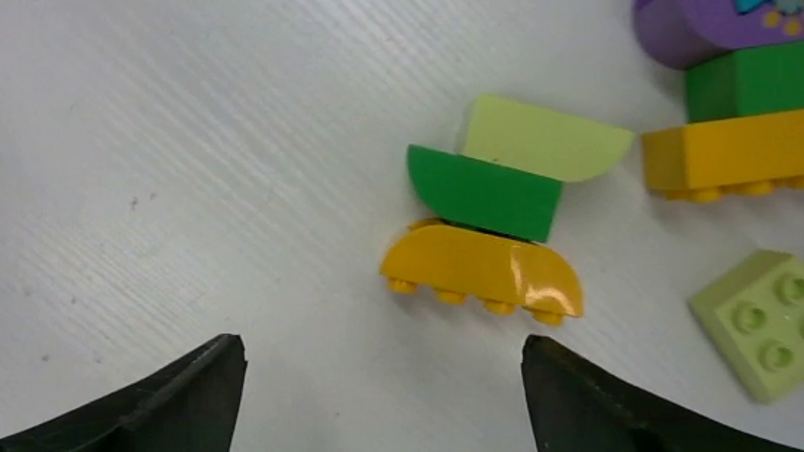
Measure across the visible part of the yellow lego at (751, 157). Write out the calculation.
Actual span ≈ 2.3 cm
Edge pixels: (746, 118), (756, 195)
Apparent span = √((756 − 746)² + (195 − 118)²) = 78 px
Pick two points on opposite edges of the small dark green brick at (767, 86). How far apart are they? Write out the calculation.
Actual span ≈ 1.8 cm
Edge pixels: (762, 48), (771, 111)
Apparent span = √((771 − 762)² + (111 − 48)²) = 64 px
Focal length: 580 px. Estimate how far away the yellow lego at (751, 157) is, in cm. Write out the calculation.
Depth = focal length × actual span / apparent span = 580 × 2.3 / 78 = 17.1 cm
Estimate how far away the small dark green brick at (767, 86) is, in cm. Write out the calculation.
Depth = focal length × actual span / apparent span = 580 × 1.8 / 64 = 16.3 cm
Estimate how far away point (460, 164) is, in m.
0.168
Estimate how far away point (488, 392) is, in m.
0.210
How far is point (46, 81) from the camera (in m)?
0.200
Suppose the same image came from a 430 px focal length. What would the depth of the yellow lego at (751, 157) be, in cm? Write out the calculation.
Depth = focal length × actual span / apparent span = 430 × 2.3 / 78 = 12.7 cm
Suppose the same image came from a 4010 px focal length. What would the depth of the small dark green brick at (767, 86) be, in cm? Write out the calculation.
Depth = focal length × actual span / apparent span = 4010 × 1.8 / 64 = 112.8 cm
